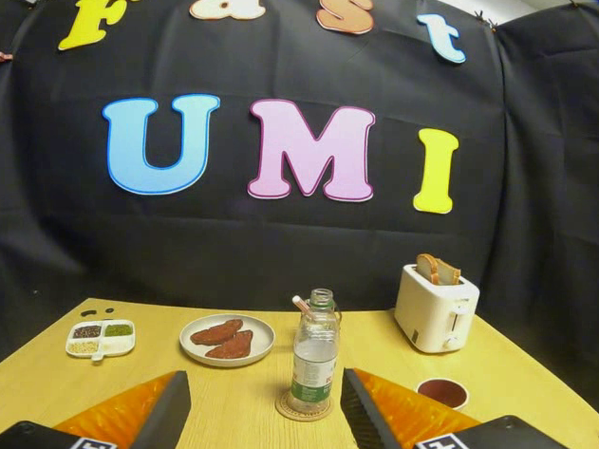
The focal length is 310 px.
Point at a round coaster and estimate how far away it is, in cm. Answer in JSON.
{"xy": [290, 414], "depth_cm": 41.5}
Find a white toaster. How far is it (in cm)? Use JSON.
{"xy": [434, 309], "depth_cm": 56.6}
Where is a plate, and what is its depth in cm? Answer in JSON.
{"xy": [265, 335], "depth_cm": 69.3}
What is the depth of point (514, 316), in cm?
93.0
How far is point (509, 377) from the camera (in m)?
0.441
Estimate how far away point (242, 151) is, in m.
0.798
